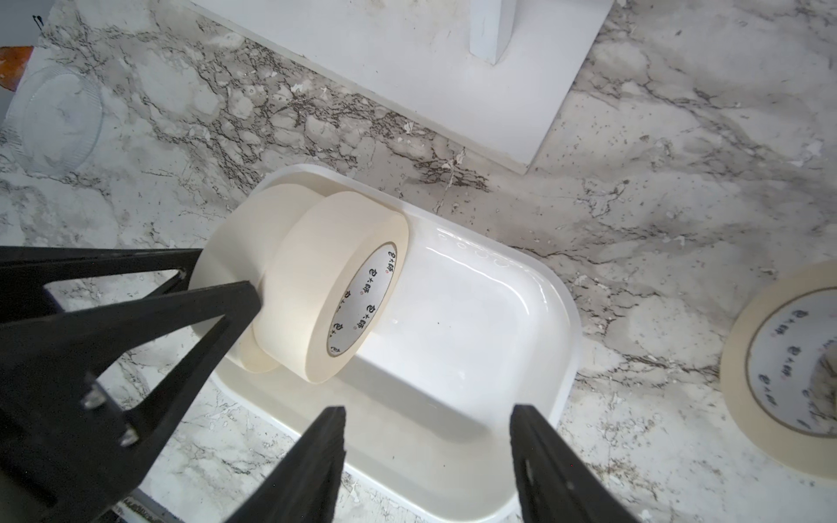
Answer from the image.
The Euclidean distance from the gripper fingertips to the roll seen at (332, 271) is 8.4 cm.
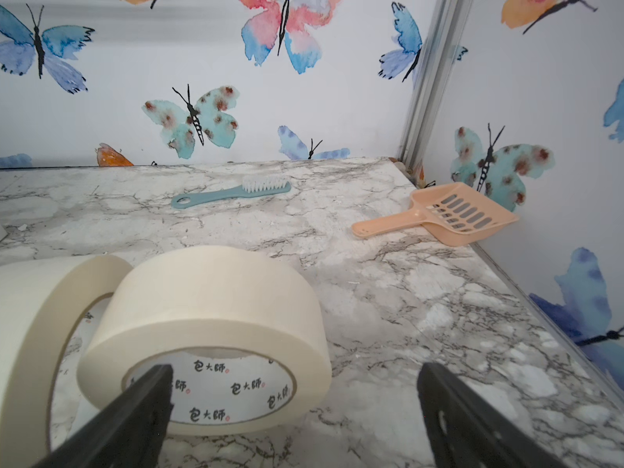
The Euclidean distance from the gripper fingertips to the roll seen at (213, 311) is 4.1 cm.
